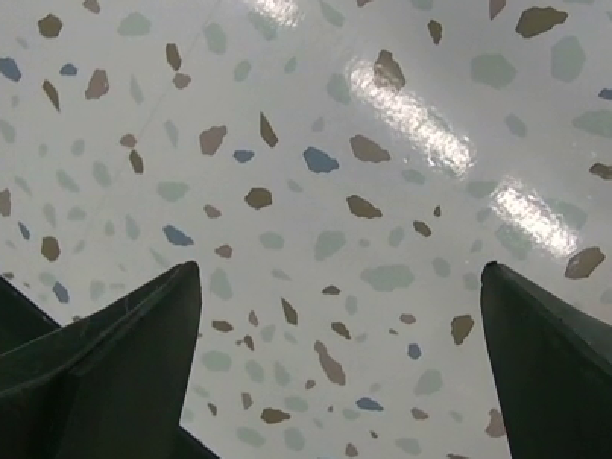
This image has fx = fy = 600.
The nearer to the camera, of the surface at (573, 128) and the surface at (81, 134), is the surface at (573, 128).
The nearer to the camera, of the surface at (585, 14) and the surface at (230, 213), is the surface at (585, 14).
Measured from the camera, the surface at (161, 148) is 0.331m away.
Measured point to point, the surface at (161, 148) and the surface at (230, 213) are 0.052m apart.
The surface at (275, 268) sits 0.337m from the camera.
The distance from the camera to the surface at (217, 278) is 0.354m.
